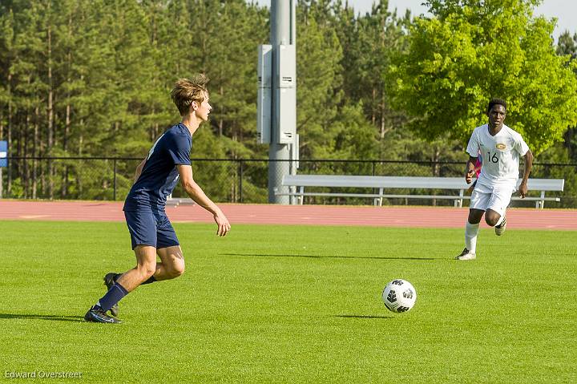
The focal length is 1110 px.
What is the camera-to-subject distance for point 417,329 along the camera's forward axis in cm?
869

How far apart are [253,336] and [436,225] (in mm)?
17266

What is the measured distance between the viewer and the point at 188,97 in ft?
28.1

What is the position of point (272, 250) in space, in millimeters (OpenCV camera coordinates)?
(-241, 903, 17203)

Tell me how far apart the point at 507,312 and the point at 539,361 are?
2612 mm

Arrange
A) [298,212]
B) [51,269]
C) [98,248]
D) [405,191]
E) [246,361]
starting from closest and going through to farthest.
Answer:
1. [246,361]
2. [51,269]
3. [98,248]
4. [298,212]
5. [405,191]

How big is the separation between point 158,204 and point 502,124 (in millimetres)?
7352

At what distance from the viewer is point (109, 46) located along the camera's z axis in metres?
79.2

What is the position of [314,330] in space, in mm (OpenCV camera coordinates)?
(201, 1072, 8609)

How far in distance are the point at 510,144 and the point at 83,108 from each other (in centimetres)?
6704

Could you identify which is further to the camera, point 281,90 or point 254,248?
point 281,90

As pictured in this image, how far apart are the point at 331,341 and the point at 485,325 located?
5.28ft

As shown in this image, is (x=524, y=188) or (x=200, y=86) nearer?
(x=200, y=86)

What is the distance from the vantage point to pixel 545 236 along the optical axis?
2128 cm

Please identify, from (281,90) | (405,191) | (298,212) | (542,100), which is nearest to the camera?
(298,212)

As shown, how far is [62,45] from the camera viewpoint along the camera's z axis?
77125mm

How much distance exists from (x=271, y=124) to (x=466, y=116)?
53.8 feet

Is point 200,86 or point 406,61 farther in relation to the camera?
point 406,61

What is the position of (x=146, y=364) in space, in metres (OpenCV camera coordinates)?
(-0.90, 1.09, 7.07)

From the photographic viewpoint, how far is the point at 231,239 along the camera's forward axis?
64.9 feet

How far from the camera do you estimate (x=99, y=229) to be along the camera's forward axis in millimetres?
22297

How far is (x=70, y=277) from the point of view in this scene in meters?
12.6

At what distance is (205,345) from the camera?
787 cm
